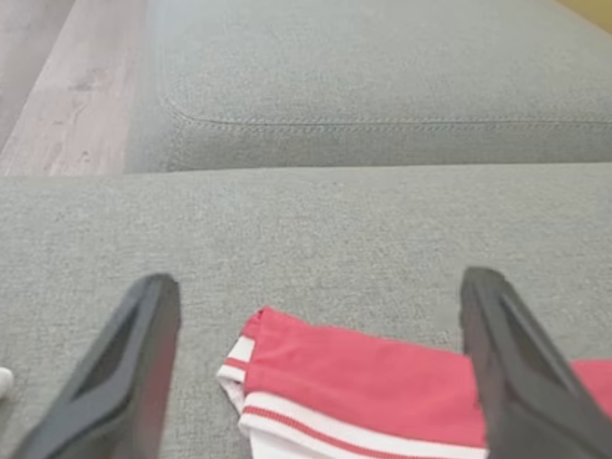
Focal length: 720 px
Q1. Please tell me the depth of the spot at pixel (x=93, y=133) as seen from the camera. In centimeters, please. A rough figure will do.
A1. Approximately 135 cm.

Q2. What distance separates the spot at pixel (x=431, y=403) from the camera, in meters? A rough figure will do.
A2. About 0.25 m from the camera.

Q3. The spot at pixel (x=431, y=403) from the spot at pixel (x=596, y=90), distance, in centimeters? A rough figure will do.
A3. Close to 53 cm.

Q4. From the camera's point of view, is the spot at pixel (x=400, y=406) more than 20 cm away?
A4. yes

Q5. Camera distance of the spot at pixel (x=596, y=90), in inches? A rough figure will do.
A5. Somewhere near 27 in.

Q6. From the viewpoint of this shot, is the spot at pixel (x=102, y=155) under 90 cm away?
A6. no

